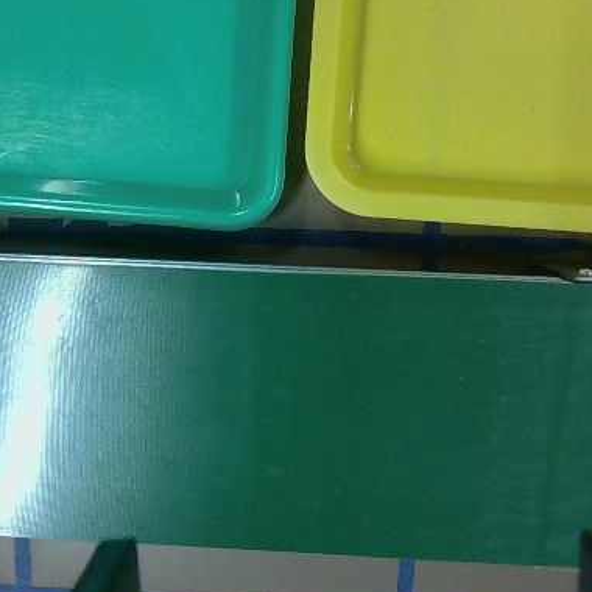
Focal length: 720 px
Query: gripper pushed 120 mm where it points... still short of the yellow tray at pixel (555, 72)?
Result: Yes
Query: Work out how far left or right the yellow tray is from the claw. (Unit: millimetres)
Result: Estimate: 127 mm right.
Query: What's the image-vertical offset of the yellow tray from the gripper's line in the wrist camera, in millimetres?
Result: Target offset 150 mm up.
